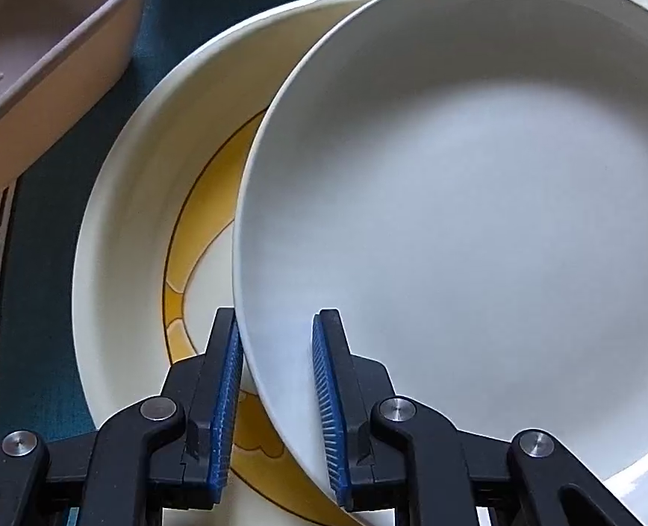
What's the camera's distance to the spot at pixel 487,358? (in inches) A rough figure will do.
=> 6
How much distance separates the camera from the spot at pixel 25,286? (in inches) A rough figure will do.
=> 6
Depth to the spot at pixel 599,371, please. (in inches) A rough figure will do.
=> 5
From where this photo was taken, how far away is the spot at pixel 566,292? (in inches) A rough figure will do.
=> 6
